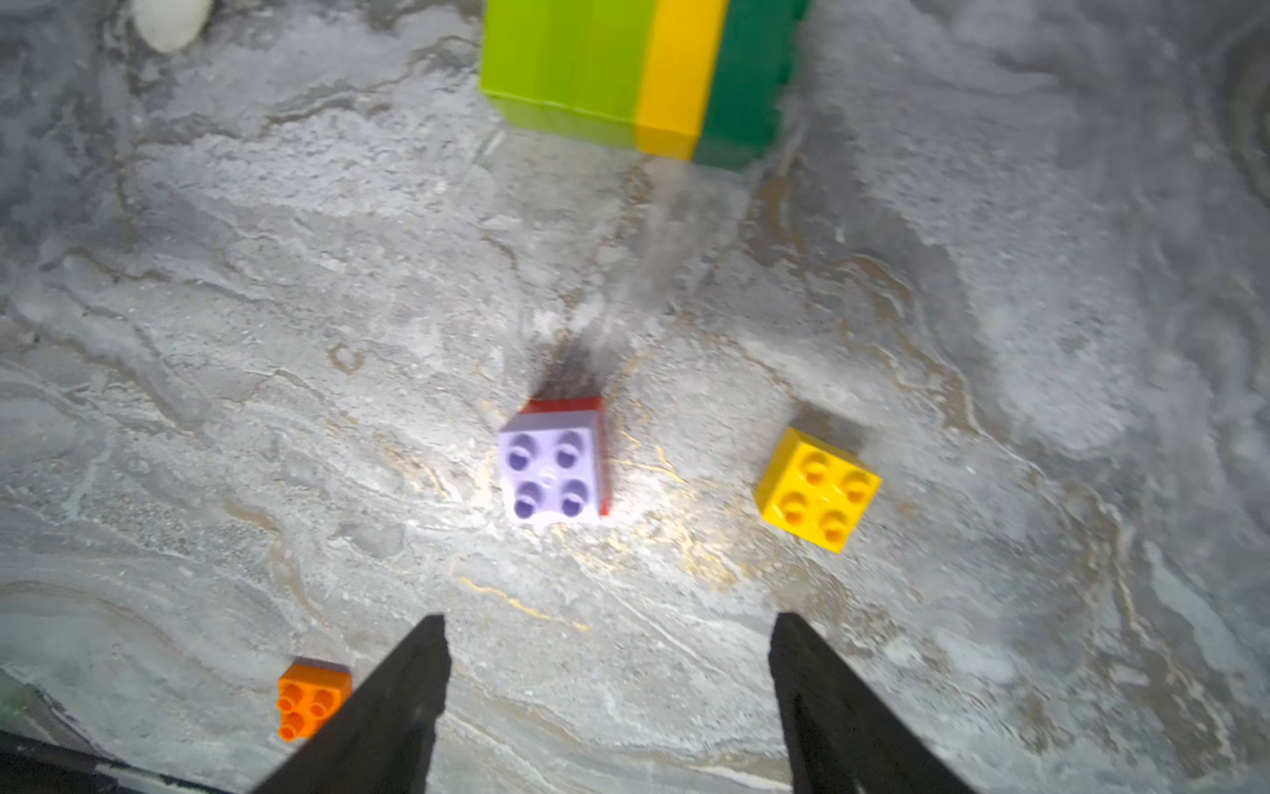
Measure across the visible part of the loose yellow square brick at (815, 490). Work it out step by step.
Physical size: about 3.4 cm
Edge pixels: (793, 535), (837, 448)
Size in pixels = sqrt((837 - 793)^2 + (535 - 448)^2) = 97 px
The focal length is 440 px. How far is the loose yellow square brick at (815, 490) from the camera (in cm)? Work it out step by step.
Depth = focal length * physical size / size in pixels = 440 * 3.4 / 97 = 15.4 cm
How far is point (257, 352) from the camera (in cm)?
18.7
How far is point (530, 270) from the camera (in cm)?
17.4
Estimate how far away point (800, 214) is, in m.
0.163
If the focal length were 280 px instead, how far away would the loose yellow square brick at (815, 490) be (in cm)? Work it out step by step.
Depth = focal length * physical size / size in pixels = 280 * 3.4 / 97 = 9.8 cm
